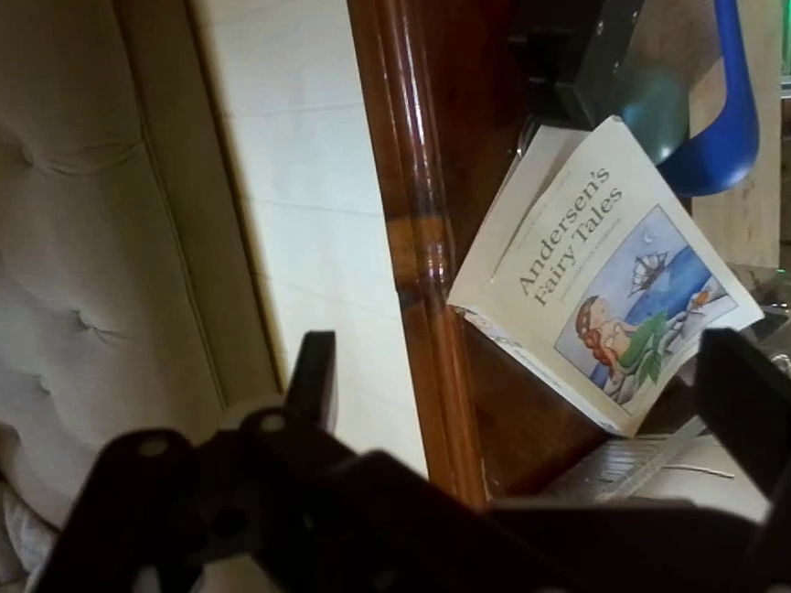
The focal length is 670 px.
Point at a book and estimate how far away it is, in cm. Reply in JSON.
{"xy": [611, 272], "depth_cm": 39.3}
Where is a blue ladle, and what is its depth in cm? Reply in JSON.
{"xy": [723, 135], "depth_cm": 42.5}
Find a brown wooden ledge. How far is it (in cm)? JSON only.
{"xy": [472, 44], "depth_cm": 34.1}
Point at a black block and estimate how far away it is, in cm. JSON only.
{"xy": [583, 26], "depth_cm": 32.1}
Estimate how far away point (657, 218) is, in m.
0.394
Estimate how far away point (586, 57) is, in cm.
32.0
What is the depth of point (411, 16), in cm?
31.3
